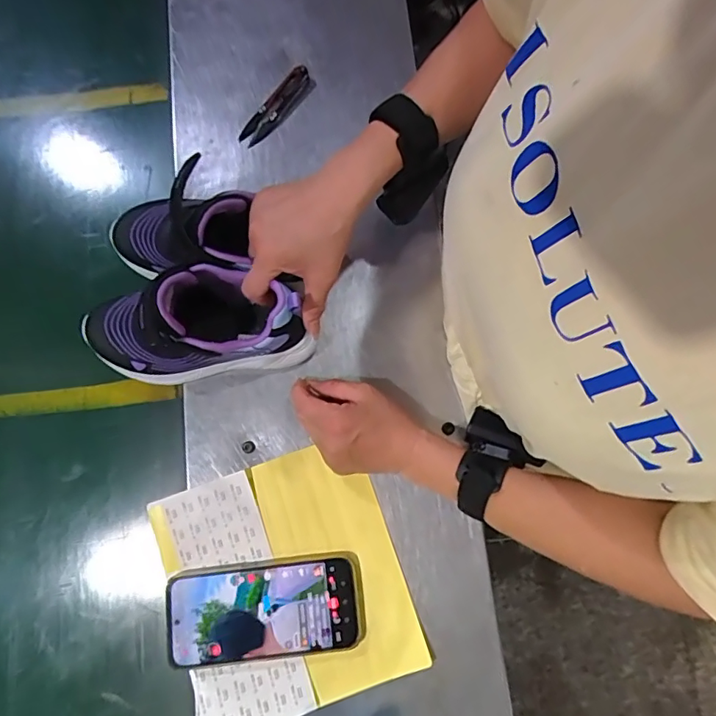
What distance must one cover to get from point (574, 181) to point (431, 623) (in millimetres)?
378

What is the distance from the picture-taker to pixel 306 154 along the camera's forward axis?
0.524 m

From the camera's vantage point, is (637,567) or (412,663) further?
(412,663)

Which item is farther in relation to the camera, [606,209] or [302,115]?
[302,115]

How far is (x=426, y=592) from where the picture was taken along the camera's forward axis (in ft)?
1.458

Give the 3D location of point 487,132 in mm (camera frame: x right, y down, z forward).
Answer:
(74, -128, 285)

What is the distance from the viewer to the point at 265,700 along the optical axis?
0.419m

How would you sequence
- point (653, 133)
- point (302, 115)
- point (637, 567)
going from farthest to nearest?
1. point (302, 115)
2. point (637, 567)
3. point (653, 133)

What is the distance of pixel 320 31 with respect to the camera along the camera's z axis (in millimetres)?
517

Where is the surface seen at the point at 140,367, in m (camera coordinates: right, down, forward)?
(-0.195, 0.009, 0.448)

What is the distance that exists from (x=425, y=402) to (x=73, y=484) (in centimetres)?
35.1

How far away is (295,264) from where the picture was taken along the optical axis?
0.395 m

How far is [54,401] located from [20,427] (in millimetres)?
39

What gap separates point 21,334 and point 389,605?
0.740m

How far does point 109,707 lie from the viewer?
0.449 m

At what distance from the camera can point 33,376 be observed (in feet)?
2.908

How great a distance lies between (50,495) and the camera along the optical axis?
0.482 metres

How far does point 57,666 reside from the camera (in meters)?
0.454

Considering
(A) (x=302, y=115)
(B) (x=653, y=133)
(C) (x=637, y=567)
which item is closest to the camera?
(B) (x=653, y=133)

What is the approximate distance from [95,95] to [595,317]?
568 millimetres

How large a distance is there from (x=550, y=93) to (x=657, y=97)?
58mm

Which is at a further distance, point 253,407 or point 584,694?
point 584,694

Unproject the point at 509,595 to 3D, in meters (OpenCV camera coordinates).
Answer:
(0.320, 0.501, 1.057)
